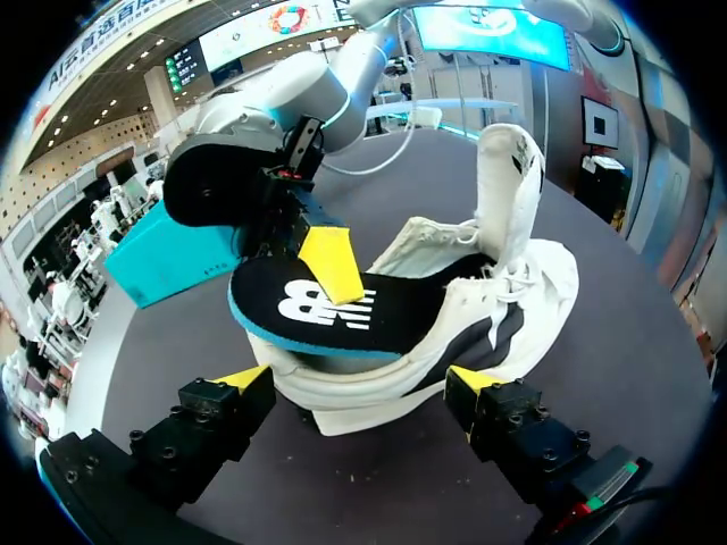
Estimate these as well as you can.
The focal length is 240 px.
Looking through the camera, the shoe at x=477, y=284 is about 11.1cm away.
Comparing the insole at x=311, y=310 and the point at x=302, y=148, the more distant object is the point at x=302, y=148.
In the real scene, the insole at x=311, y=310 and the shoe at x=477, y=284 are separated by 8.2cm, point to point.
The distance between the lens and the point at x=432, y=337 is 10.7cm.
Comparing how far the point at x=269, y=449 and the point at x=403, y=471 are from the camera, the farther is the point at x=269, y=449.
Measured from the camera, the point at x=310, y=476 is 13.8cm away.
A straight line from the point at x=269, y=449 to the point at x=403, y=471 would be 11.3cm long.
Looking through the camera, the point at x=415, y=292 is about 13.8cm away.
